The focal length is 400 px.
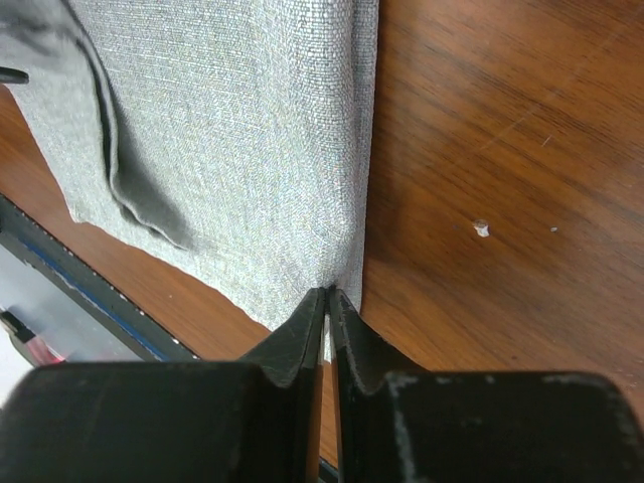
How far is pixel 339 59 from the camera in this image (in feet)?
0.36

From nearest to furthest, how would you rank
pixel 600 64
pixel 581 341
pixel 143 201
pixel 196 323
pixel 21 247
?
pixel 600 64 < pixel 581 341 < pixel 143 201 < pixel 196 323 < pixel 21 247

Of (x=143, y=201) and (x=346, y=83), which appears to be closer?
(x=346, y=83)

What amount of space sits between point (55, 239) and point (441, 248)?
0.38m

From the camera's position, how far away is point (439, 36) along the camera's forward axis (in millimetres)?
102

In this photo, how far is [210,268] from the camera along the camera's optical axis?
0.23m

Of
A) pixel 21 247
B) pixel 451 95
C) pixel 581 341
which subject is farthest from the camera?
pixel 21 247

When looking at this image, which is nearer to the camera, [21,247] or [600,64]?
[600,64]

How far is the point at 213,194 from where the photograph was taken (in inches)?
7.47

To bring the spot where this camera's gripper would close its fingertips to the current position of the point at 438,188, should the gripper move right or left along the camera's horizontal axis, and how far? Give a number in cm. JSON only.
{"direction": "right", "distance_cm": 3.7}

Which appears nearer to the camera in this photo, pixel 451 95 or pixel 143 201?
pixel 451 95

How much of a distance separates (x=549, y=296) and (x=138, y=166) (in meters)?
0.20

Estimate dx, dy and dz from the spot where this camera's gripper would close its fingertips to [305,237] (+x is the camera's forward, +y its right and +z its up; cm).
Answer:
(1.9, -0.9, 2.2)

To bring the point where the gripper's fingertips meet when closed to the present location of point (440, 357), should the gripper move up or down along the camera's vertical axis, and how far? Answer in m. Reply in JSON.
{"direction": "down", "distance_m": 0.031}

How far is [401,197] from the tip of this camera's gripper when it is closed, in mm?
46

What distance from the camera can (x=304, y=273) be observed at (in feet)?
0.61

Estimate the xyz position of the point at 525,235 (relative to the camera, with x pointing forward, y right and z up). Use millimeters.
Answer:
(122, 60, 4)

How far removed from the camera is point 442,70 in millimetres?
107

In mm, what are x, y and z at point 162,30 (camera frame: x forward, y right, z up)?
(146, -62, 81)

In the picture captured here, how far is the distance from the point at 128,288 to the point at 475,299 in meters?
0.31

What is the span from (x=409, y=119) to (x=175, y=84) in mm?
99

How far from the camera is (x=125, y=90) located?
7.01 inches

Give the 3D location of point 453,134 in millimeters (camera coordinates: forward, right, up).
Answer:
(115, 36, 33)

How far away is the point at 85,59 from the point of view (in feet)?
0.58

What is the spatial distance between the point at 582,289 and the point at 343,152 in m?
0.09

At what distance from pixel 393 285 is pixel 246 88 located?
3.77 inches

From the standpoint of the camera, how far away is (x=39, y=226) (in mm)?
378
